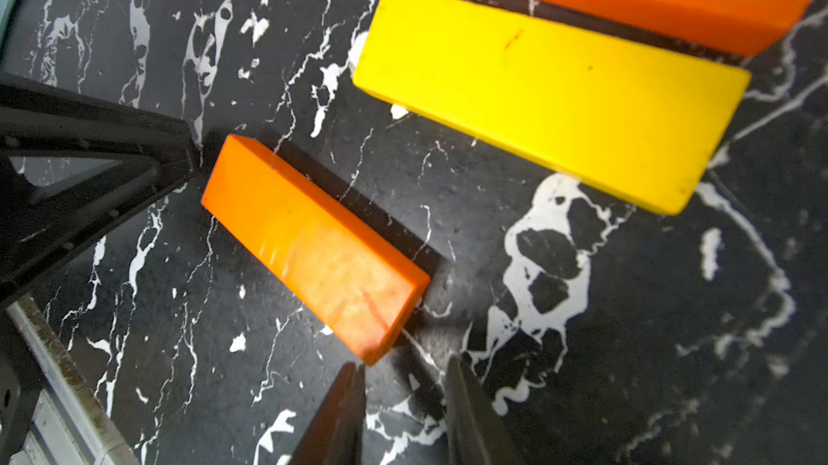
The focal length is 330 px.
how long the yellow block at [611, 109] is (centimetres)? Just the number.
8.7
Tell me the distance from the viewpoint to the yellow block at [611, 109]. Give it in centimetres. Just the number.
7.2
